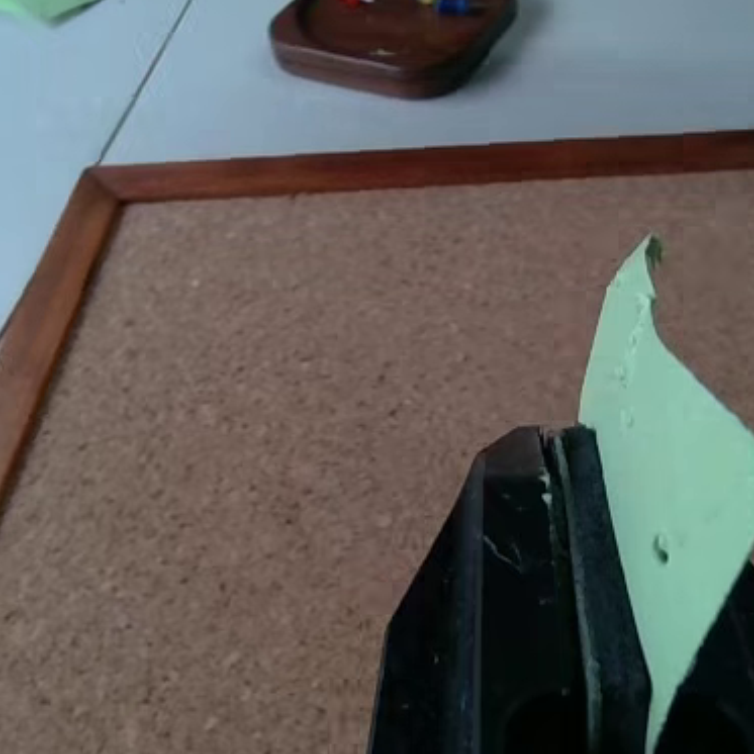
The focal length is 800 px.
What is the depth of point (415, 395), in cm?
21.0
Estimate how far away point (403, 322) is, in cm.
22.6
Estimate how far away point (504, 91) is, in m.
0.295
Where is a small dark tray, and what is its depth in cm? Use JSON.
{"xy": [393, 25], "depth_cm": 31.3}
